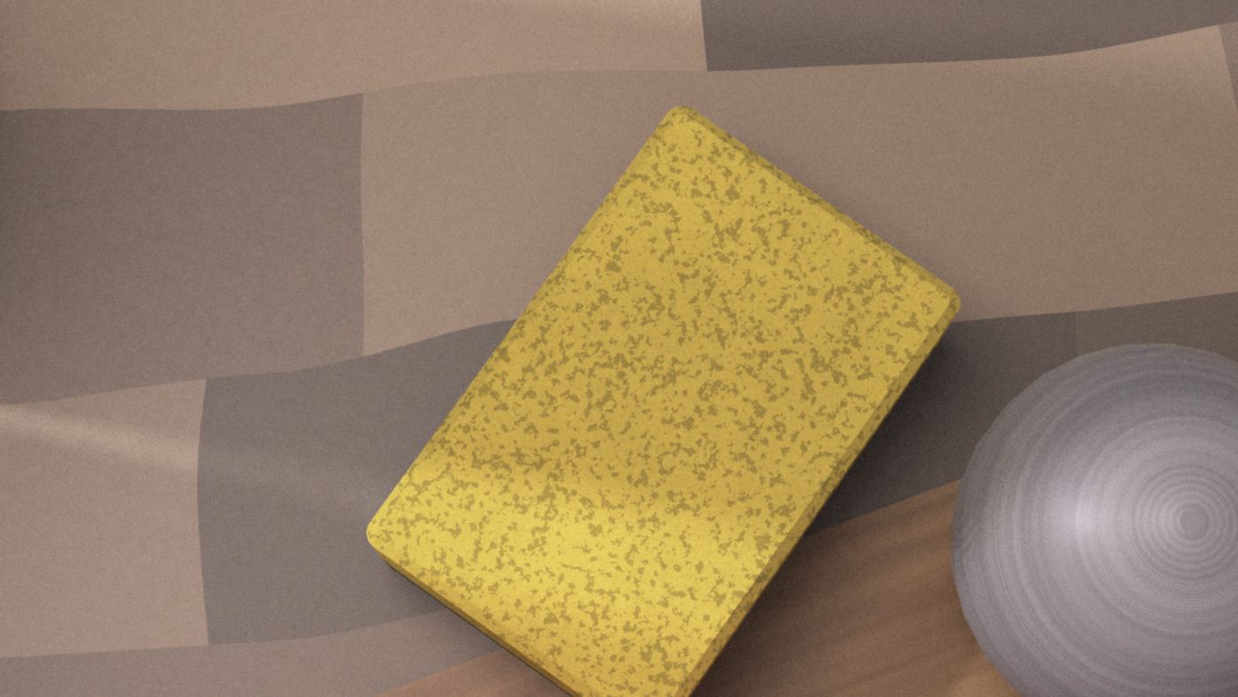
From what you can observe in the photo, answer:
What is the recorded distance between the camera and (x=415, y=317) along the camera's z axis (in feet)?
1.838

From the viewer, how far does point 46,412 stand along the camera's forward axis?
557mm

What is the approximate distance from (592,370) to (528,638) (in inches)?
1.90

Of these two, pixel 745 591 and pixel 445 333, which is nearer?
pixel 745 591

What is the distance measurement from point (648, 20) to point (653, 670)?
0.438 feet

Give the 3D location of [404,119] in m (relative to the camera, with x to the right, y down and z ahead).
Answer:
(-0.041, -0.044, 0.567)

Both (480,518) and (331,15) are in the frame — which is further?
(331,15)

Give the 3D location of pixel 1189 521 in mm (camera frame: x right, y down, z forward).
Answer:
(93, 28, 482)

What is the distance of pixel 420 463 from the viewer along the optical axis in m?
0.516

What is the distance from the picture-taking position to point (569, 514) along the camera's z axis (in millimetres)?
514

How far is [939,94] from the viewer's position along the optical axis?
56.8cm

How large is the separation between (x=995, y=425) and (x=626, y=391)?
0.212ft

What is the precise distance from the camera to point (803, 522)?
0.515 metres

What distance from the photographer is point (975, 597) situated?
0.506m

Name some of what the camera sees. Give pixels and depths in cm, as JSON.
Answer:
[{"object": "ball", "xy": [1108, 528], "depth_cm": 48.4}]

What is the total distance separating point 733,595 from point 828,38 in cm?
12.0

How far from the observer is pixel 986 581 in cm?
50.1

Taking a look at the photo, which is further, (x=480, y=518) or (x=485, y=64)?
(x=485, y=64)
